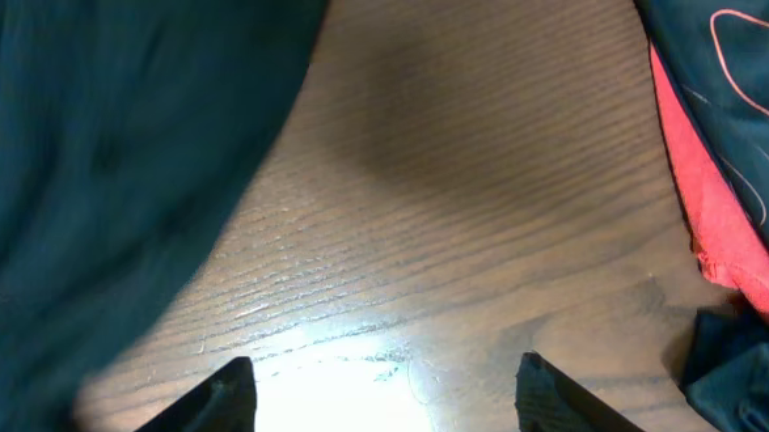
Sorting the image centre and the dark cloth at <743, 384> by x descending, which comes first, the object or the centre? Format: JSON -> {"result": "the object"}
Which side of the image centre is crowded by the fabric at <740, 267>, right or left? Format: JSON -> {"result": "right"}
